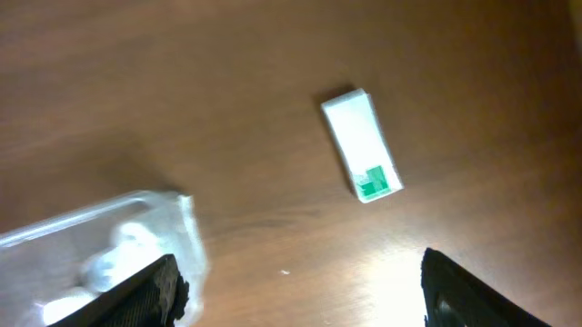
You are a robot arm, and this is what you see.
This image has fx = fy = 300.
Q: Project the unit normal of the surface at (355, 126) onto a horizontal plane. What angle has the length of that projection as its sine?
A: About 3 deg
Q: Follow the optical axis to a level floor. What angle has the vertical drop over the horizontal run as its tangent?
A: About 87 deg
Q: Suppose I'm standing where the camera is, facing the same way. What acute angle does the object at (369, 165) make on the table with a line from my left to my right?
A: About 69 deg
